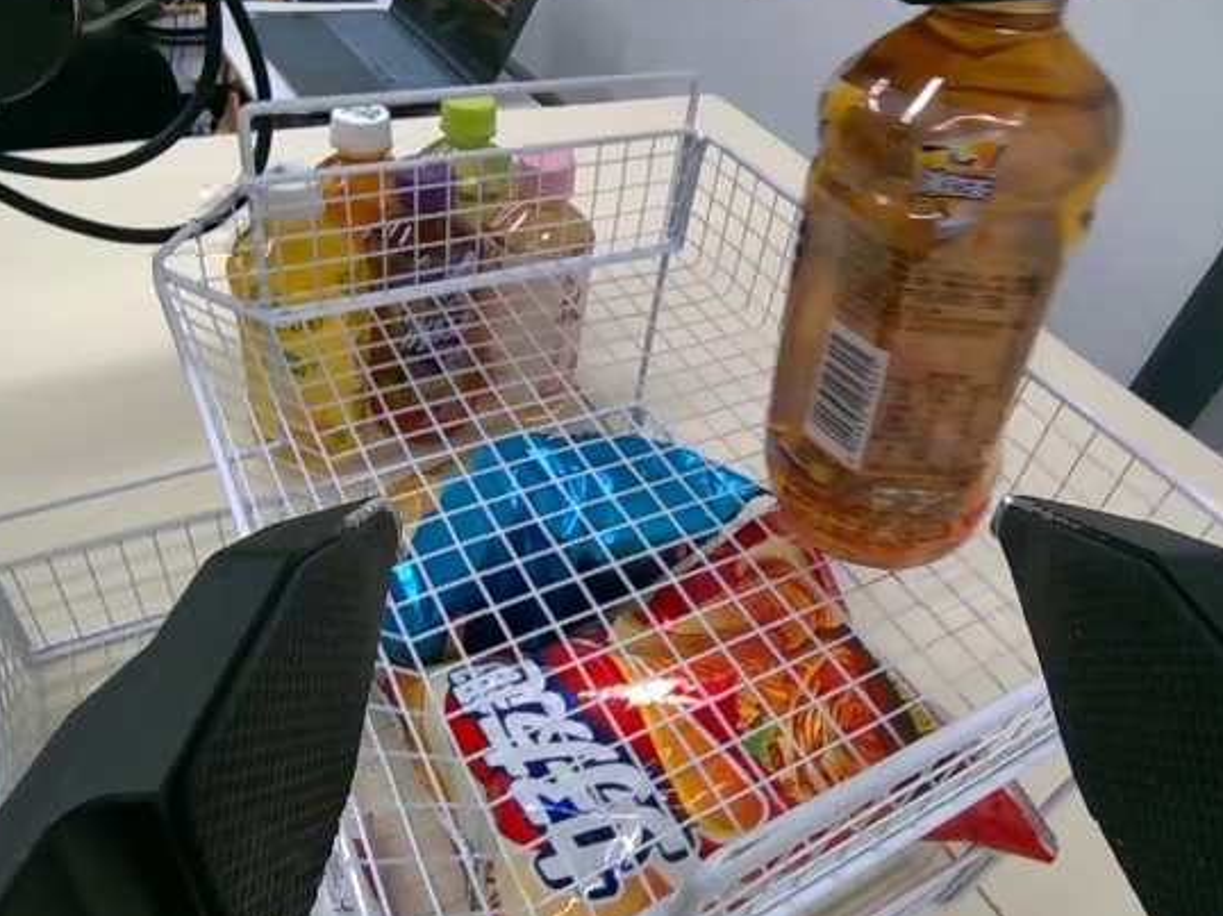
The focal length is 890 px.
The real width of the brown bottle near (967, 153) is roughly 53mm.
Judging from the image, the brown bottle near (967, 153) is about 131mm long.
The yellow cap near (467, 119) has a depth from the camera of 394mm.
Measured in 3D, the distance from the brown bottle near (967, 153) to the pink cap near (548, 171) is 277mm.
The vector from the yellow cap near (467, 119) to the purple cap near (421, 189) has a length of 51mm.
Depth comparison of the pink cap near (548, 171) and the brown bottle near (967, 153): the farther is the pink cap.
